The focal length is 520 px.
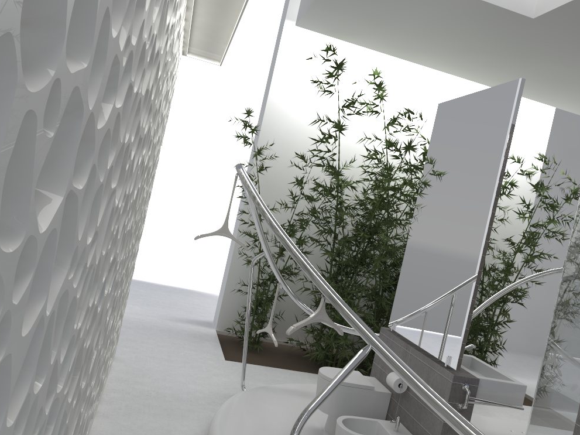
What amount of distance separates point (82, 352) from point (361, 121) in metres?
6.17

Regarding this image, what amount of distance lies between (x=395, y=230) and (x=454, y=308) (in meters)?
4.12

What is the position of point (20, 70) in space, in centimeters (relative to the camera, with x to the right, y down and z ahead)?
(-27, -15, 53)

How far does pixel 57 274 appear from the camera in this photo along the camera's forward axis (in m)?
1.08

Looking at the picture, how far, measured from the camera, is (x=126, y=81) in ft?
4.68

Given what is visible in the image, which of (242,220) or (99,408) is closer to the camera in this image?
(99,408)

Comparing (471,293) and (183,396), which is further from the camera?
(183,396)

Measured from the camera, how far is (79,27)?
32.5 inches

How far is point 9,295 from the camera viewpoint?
0.68 m

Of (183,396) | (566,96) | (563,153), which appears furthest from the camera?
(563,153)

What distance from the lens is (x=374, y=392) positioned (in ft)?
13.3

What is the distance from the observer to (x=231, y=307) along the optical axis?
7.19 m

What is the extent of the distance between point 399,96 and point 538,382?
432 centimetres

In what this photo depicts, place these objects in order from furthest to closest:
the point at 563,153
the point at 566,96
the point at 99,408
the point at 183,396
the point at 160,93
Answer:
the point at 563,153 > the point at 566,96 > the point at 183,396 > the point at 99,408 > the point at 160,93

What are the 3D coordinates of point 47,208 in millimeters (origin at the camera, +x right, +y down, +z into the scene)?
(-397, -14, 850)

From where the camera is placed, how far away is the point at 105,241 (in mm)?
1848

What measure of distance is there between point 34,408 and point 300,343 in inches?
232

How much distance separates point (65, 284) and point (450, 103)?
378 centimetres

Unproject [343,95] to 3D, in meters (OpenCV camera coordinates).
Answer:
(0.77, -1.74, 7.37)

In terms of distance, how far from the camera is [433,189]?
167 inches

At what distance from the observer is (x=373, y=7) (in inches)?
206

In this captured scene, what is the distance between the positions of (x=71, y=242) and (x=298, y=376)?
5.15m
